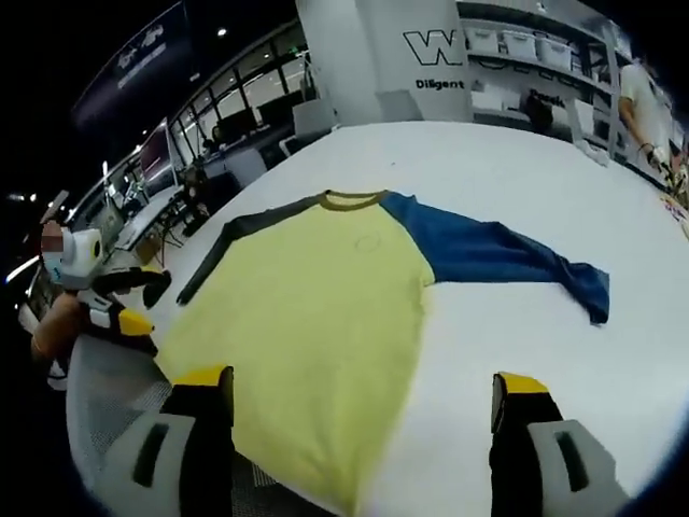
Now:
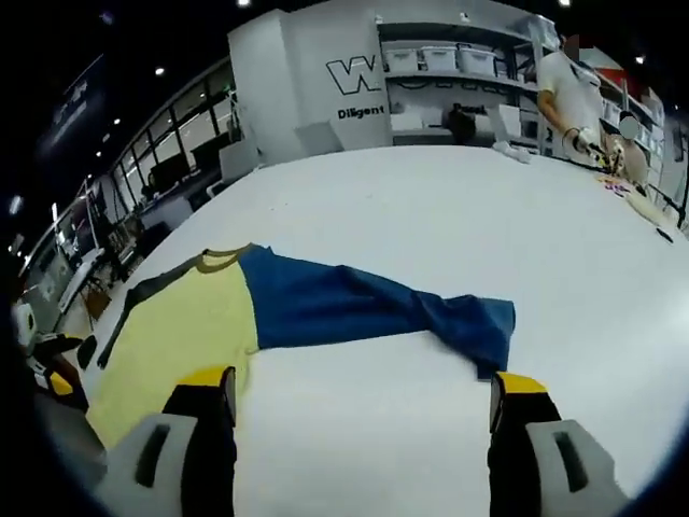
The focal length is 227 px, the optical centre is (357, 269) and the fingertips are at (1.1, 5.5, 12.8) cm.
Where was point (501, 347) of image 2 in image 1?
[607, 303]
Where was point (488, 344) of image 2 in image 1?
[601, 299]
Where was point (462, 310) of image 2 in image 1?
[582, 273]
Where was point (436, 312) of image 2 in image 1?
[569, 271]
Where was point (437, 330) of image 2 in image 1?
[568, 283]
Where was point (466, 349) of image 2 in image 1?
[587, 300]
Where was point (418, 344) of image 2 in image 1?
[555, 291]
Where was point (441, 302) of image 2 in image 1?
[568, 264]
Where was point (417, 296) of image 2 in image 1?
[557, 257]
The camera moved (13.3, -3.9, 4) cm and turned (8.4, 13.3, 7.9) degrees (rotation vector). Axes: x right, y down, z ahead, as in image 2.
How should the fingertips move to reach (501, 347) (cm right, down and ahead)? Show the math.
Match in image 1: (607, 303)
Lens distortion: too large to triangulate
Depth by eye ≈ 14.9 cm
Right of the camera ≈ 11.7 cm
Down from the camera ≈ 6.3 cm
Offset = (right, down, depth) - fingertips = (11.7, 6.3, 14.9) - (1.1, 5.5, 12.8) = (10.6, 0.8, 2.1) cm
Between the fingers? no
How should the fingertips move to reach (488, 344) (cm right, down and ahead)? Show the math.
Match in image 1: (601, 299)
Lens distortion: too large to triangulate
Depth by eye ≈ 15.5 cm
Right of the camera ≈ 10.6 cm
Down from the camera ≈ 6.0 cm
Offset = (right, down, depth) - fingertips = (10.6, 6.0, 15.5) - (1.1, 5.5, 12.8) = (9.5, 0.5, 2.7) cm
Between the fingers? no
